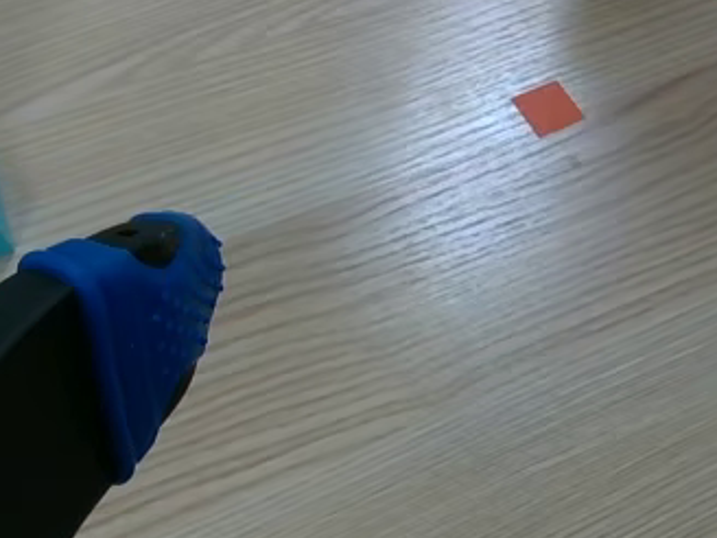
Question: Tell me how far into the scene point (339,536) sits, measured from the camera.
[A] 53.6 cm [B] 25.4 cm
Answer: [B]

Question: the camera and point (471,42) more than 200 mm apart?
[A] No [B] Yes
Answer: [B]

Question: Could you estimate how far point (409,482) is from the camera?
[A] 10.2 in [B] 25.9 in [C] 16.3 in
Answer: [A]

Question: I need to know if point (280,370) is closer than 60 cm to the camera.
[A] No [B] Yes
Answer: [B]

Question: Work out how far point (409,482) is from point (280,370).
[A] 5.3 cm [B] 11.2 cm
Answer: [A]

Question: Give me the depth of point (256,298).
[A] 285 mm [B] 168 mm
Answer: [A]

